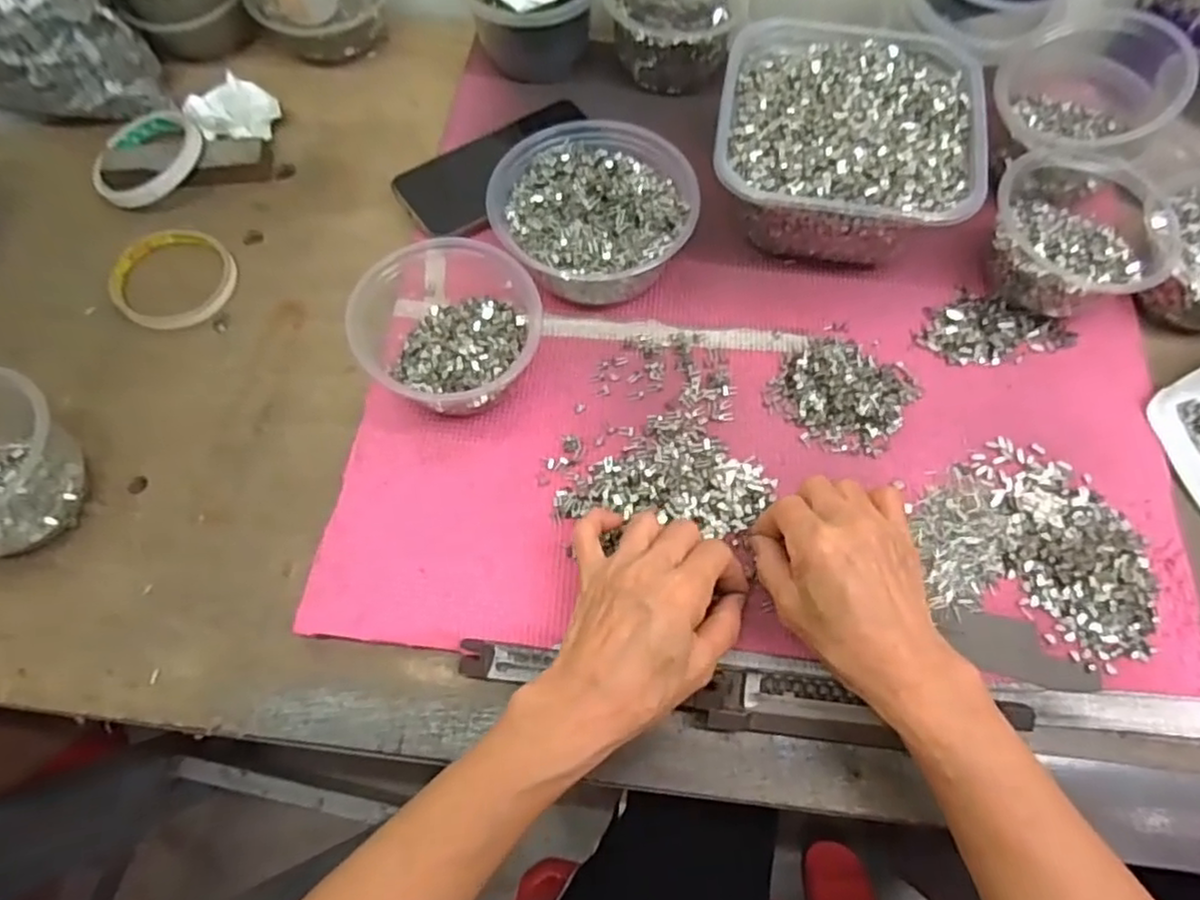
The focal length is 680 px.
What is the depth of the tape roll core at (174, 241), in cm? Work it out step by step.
Edge pixels: (108, 280), (238, 280)
True size ~ 9.5 cm
Size in pixels = 238 - 108 = 130 px
Distance = focal length * true size / size in pixels = 680 * 9.5 / 130 = 49.7 cm
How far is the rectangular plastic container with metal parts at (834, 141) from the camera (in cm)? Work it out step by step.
Edge pixels: (714, 141), (988, 141)
True size ~ 19.8 cm
Size in pixels = 988 - 714 = 274 px
Distance = focal length * true size / size in pixels = 680 * 19.8 / 274 = 49.1 cm
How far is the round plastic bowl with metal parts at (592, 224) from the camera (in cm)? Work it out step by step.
Edge pixels: (486, 212), (700, 212)
True size ~ 14.9 cm
Size in pixels = 700 - 486 = 214 px
Distance = focal length * true size / size in pixels = 680 * 14.9 / 214 = 47.3 cm
